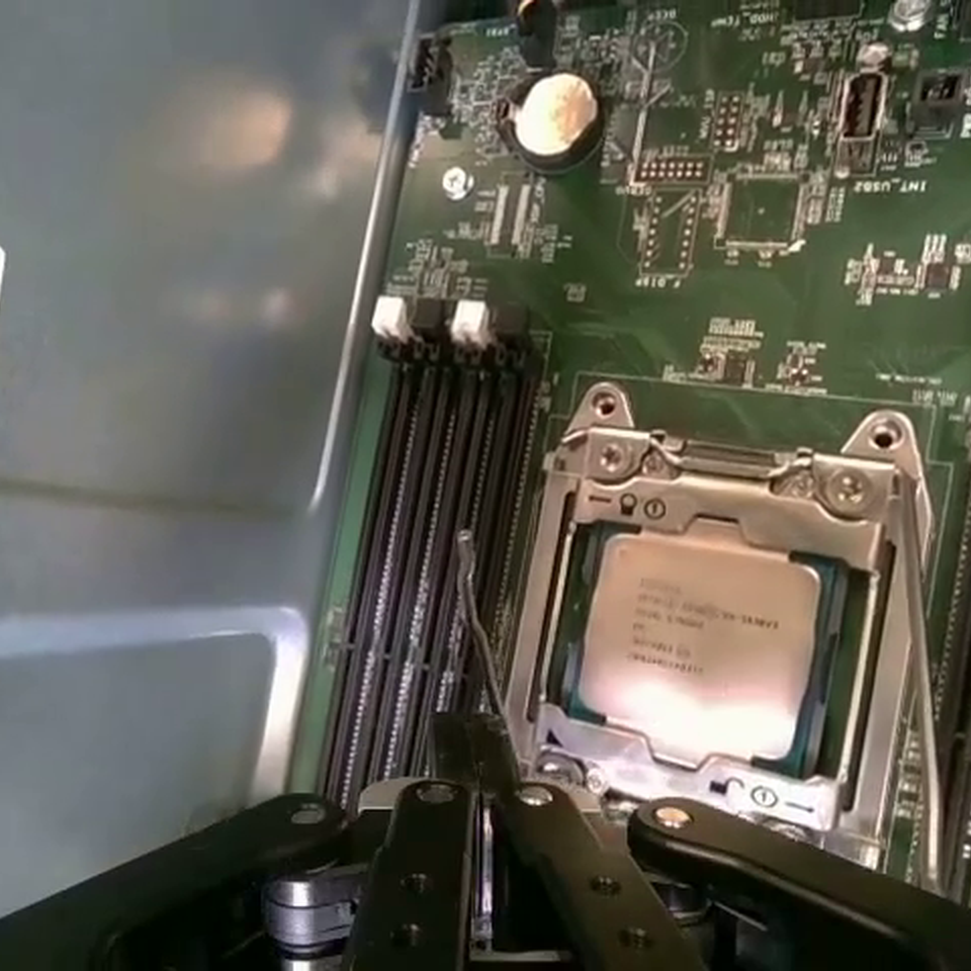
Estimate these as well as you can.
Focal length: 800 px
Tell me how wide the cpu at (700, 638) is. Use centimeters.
4.3cm
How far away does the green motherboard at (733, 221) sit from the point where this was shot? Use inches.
Depth: 6.7in.
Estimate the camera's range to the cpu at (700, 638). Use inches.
Its depth is about 6.3in.
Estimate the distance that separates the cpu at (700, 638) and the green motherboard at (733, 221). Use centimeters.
Around 8.9cm, point to point.
